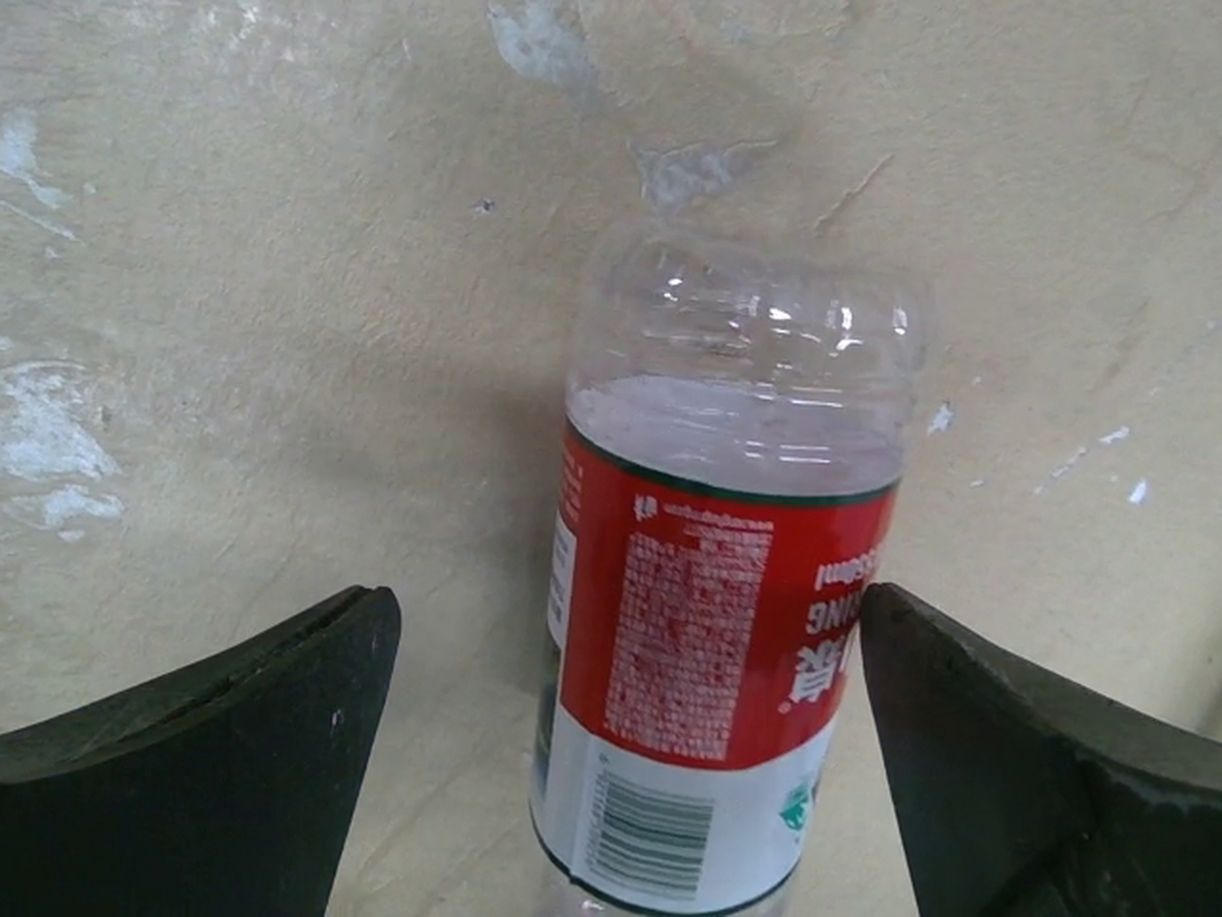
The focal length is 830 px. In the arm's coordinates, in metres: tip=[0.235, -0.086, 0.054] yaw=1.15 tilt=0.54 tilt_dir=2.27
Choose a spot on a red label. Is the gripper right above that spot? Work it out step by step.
Red label: at (718, 577)
Going straight down, the gripper lands at: (625, 599)
Offset right in the picture ~ 0.011 m
Offset up in the picture ~ 0.012 m
Picture right, in the arm's axes = (cos(yaw), sin(yaw)) = (cos(1.15), sin(1.15)) = (0.408, 0.913)
Picture up, in the arm's axes = (-sin(yaw), cos(yaw)) = (-0.913, 0.408)
Move = offset right * picture right + offset up * picture up = 0.011 * (0.408, 0.913) + 0.012 * (-0.913, 0.408) = (-0.006, 0.015) m
Target = tip + move = (0.235, -0.086) + (-0.006, 0.015) = (0.229, -0.071) m
Length of the move = sqrt((-0.006)**2 + 0.015**2) = 0.016 m
Lined up (within 0.02 m)? 0.016 < 0.02, so yes
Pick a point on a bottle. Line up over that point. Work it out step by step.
Bottle: at (680, 763)
Going straight down, the gripper lands at: (625, 599)
Offset right in the picture ~ 0.006 m
Offset up in the picture ~ -0.026 m
Picture right, in the arm's axes = (cos(yaw), sin(yaw)) = (cos(1.15), sin(1.15)) = (0.408, 0.913)
Picture up, in the arm's axes = (-sin(yaw), cos(yaw)) = (-0.913, 0.408)
Move = offset right * picture right + offset up * picture up = 0.006 * (0.408, 0.913) + (-0.026) * (-0.913, 0.408) = (0.026, -0.005) m
Target = tip + move = (0.235, -0.086) + (0.026, -0.005) = (0.261, -0.091) m
Length of the move = sqrt(0.026**2 + (-0.005)**2) = 0.026 m
Lined up to begin with (within 0.02 m)? 0.026 >= 0.02, so no
